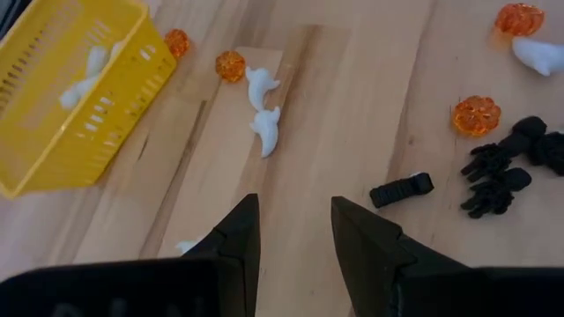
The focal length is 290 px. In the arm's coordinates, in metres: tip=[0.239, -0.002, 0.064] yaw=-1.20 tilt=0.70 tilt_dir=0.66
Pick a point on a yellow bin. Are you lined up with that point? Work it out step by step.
Yellow bin: at (59, 142)
Spot straight below the gripper: (328, 227)
Gap right in the image ≈ -0.163 m
Gap up in the image ≈ 0.052 m
Image right, in the arm's axes = (cos(yaw), sin(yaw)) = (cos(-1.20), sin(-1.20)) = (0.362, -0.932)
Image up, in the arm's axes = (-sin(yaw), cos(yaw)) = (0.932, 0.362)
Move = gap right * image right + gap up * image up = -0.163 * (0.362, -0.932) + 0.052 * (0.932, 0.362) = (-0.011, 0.171) m
Goal = tip + move = (0.239, -0.002) + (-0.011, 0.171) = (0.228, 0.169) m
Distance to move = sqrt((-0.011)^2 + 0.171^2) = 0.171 m
Lined up (within 0.02 m)? 0.171 >= 0.02, so no
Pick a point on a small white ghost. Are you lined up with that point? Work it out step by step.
Small white ghost: at (265, 123)
Spot straight below the gripper: (328, 227)
Gap right in the image ≈ -0.037 m
Gap up in the image ≈ 0.067 m
Image right, in the arm's axes = (cos(yaw), sin(yaw)) = (cos(-1.20), sin(-1.20)) = (0.362, -0.932)
Image up, in the arm's axes = (-sin(yaw), cos(yaw)) = (0.932, 0.362)
Move = gap right * image right + gap up * image up = -0.037 * (0.362, -0.932) + 0.067 * (0.932, 0.362) = (0.049, 0.059) m
Goal = tip + move = (0.239, -0.002) + (0.049, 0.059) = (0.288, 0.057) m
Distance to move = sqrt(0.049^2 + 0.059^2) = 0.077 m
Lined up (within 0.02 m)? 0.077 >= 0.02, so no
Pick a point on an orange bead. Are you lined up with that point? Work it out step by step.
Orange bead: at (477, 114)
Spot straight below the gripper: (328, 227)
Gap right in the image ≈ 0.088 m
Gap up in the image ≈ 0.058 m
Image right, in the arm's axes = (cos(yaw), sin(yaw)) = (cos(-1.20), sin(-1.20)) = (0.362, -0.932)
Image up, in the arm's axes = (-sin(yaw), cos(yaw)) = (0.932, 0.362)
Move = gap right * image right + gap up * image up = 0.088 * (0.362, -0.932) + 0.058 * (0.932, 0.362) = (0.086, -0.061) m
Goal = tip + move = (0.239, -0.002) + (0.086, -0.061) = (0.325, -0.063) m
Distance to move = sqrt(0.086^2 + (-0.061)^2) = 0.105 m
Lined up (within 0.02 m)? 0.105 >= 0.02, so no
